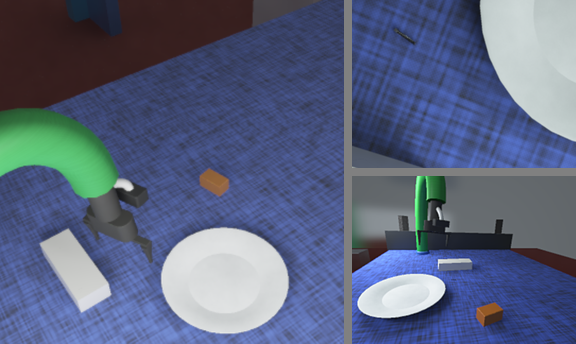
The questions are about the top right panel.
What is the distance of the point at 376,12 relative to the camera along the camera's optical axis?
195mm

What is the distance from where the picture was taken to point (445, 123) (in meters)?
0.197

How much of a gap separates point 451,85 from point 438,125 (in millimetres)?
36

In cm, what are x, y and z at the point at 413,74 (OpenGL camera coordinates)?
(-4.3, 0.8, -19.6)

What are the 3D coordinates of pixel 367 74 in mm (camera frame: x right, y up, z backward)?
(-80, 8, -193)

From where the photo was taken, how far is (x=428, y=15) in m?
0.198

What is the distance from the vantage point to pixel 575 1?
7.98 inches

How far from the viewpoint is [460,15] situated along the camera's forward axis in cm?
19.9

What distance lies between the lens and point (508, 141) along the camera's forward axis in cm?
20.1

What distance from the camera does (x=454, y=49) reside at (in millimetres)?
199

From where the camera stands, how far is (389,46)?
195mm

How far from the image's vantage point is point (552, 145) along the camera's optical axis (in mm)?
204

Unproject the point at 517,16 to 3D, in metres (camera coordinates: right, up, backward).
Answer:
(0.044, 0.055, -0.193)
